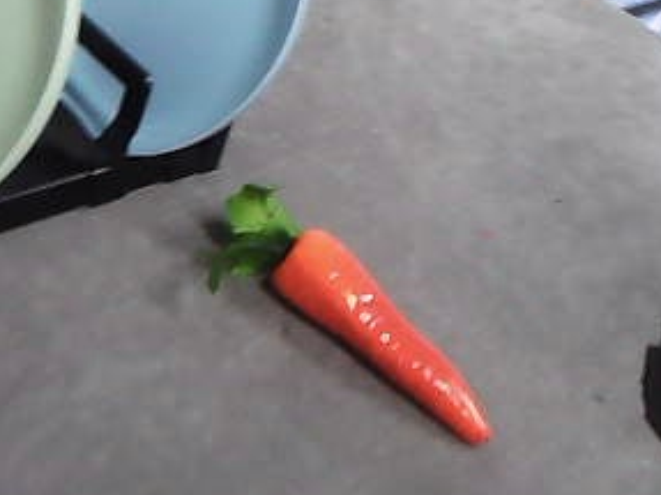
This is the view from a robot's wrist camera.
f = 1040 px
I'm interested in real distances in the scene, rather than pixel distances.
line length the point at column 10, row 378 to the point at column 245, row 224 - 0.153 m
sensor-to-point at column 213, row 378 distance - 0.515 m
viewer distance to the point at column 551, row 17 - 0.997 m
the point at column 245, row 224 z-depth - 0.570 m
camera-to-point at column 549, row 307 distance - 0.649 m
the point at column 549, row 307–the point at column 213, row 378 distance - 0.234 m
